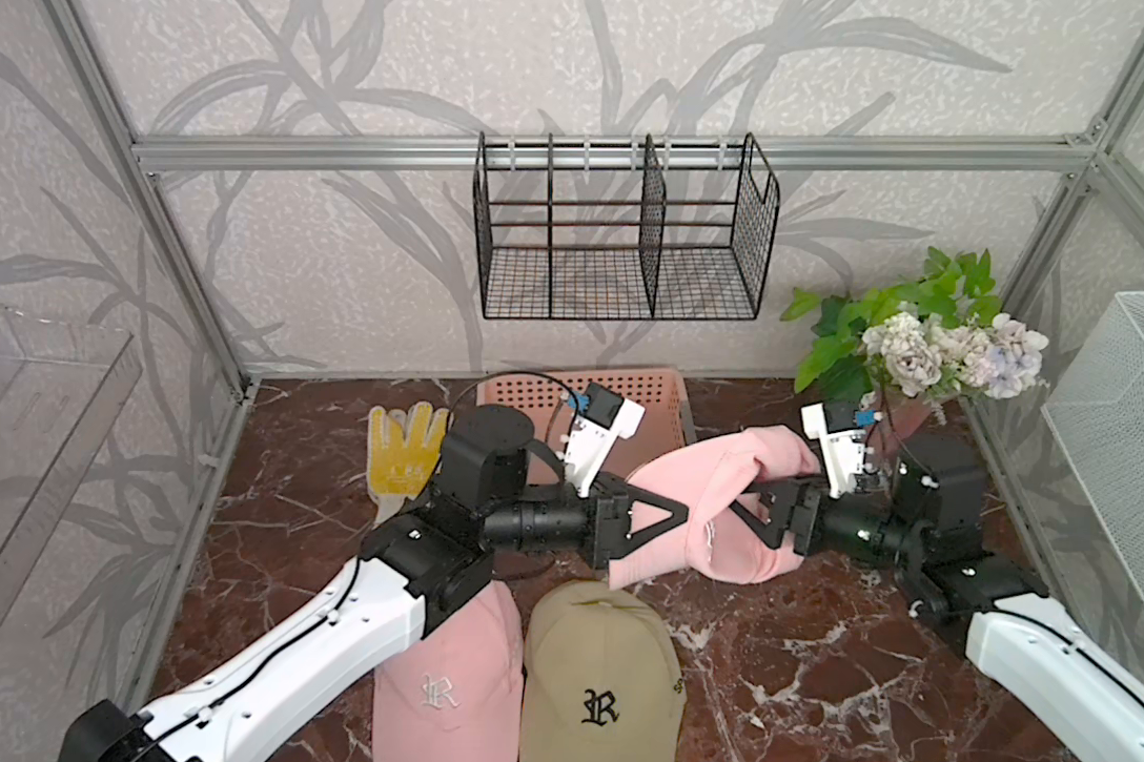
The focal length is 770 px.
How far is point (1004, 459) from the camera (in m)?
1.185
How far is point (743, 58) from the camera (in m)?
0.902
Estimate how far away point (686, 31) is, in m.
0.874
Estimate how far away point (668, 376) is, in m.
1.136
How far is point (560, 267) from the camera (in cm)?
110.5
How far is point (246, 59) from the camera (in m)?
0.889
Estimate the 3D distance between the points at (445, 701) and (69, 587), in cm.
45.7
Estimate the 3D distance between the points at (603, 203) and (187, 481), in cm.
72.5
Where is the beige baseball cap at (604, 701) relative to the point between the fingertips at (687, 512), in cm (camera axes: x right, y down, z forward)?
-6.8, 21.6, 14.4
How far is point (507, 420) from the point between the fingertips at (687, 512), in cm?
19.5
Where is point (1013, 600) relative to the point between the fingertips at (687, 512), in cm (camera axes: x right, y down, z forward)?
22.9, 5.7, -10.6
